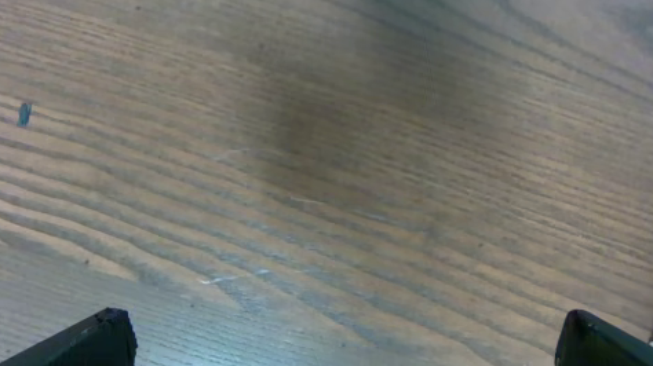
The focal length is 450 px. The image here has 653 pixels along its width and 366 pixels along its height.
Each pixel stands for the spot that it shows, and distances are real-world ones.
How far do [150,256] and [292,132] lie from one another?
10.8 cm

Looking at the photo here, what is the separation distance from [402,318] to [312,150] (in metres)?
0.112

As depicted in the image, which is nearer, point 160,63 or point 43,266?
point 43,266

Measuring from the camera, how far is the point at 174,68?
0.896ft

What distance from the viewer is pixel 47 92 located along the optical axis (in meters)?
0.267

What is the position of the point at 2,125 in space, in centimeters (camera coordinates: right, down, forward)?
(-18.8, -3.3, 26.2)

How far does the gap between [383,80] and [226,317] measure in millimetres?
169

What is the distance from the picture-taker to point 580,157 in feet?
0.915

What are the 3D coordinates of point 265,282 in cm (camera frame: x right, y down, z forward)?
(-3.5, 5.7, 25.6)

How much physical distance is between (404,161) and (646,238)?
0.161 meters

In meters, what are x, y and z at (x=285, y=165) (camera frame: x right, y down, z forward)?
(-0.024, -0.010, 0.268)

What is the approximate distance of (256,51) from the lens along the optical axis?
0.911ft

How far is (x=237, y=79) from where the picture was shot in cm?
27.4

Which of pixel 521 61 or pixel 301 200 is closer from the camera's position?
pixel 301 200

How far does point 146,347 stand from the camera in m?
0.247

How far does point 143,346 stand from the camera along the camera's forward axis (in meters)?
0.247

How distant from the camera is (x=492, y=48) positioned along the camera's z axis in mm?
287

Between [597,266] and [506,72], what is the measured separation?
13.4cm

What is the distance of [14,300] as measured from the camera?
247mm

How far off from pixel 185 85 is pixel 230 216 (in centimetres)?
8.4
